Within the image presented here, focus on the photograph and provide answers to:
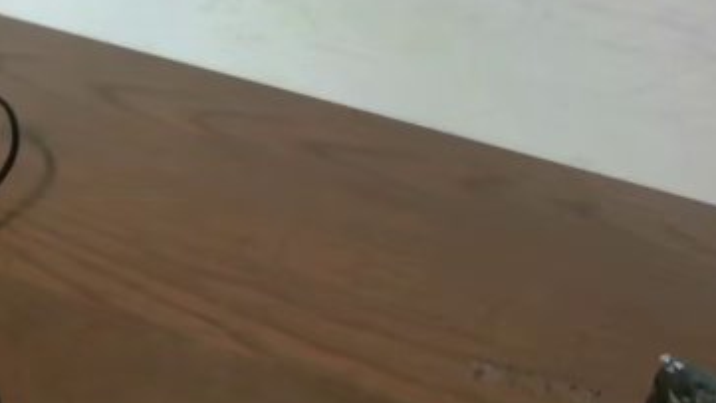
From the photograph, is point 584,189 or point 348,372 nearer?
point 348,372

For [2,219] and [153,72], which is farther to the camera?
[153,72]

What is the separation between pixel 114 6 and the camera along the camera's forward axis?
2.000ft

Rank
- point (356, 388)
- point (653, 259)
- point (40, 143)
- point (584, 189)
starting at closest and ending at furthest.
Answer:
point (356, 388) < point (40, 143) < point (653, 259) < point (584, 189)

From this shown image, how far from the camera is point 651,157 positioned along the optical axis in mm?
583

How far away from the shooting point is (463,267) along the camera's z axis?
1.428 ft

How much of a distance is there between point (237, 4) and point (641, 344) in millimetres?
429

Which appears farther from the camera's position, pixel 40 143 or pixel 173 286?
pixel 40 143

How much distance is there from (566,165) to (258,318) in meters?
0.36

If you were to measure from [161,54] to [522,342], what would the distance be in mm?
441

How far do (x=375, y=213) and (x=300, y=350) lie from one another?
153 millimetres

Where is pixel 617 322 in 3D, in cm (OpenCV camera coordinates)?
(16.4, 7.7, 42.0)

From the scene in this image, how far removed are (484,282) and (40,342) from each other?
267mm

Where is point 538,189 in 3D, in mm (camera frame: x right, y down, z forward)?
(151, -10, 555)

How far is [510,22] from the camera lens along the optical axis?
55.0 centimetres

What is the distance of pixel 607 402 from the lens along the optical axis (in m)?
0.36

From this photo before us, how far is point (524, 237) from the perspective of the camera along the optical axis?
484mm

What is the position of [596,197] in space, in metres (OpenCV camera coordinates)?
(0.201, -0.003, 0.561)

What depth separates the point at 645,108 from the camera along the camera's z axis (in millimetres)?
564

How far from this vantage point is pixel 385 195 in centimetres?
49.4

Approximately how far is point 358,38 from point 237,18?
0.377 ft

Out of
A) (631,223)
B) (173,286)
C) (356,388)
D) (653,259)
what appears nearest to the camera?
(356,388)

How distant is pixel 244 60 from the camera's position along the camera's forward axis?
609 millimetres
